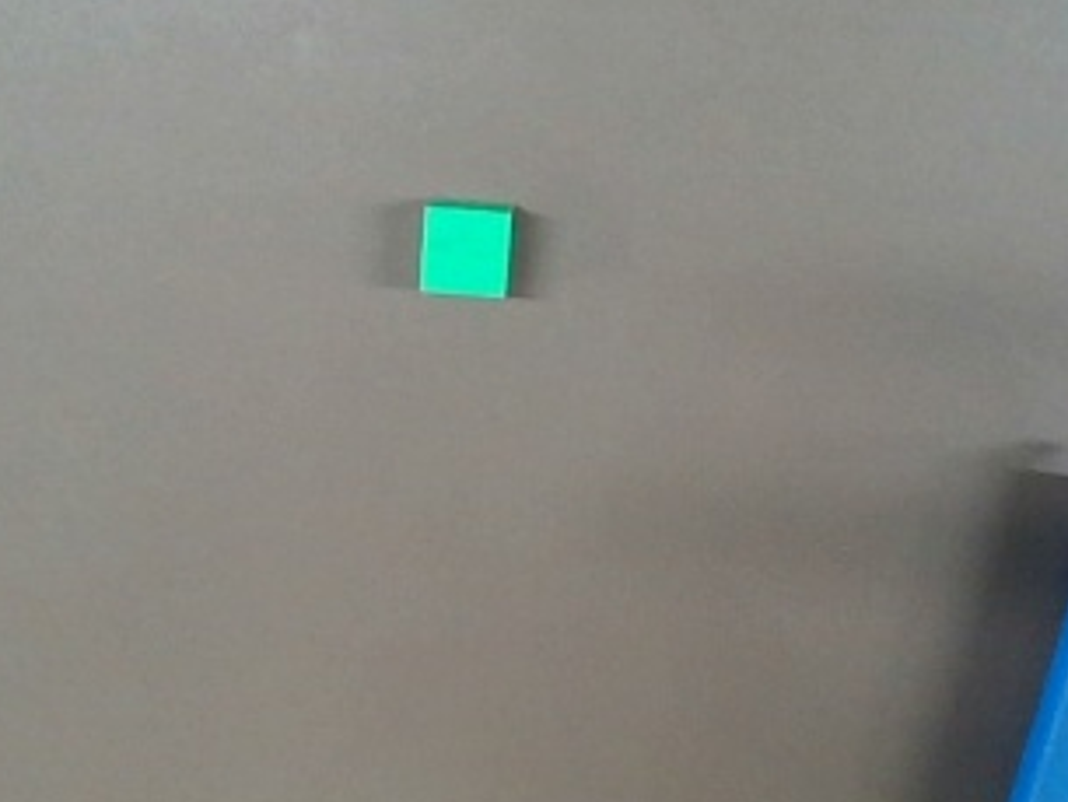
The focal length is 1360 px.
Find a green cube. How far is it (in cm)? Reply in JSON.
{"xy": [467, 253], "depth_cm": 55.5}
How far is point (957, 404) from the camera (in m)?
0.591
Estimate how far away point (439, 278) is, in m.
0.559
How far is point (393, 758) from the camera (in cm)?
64.4
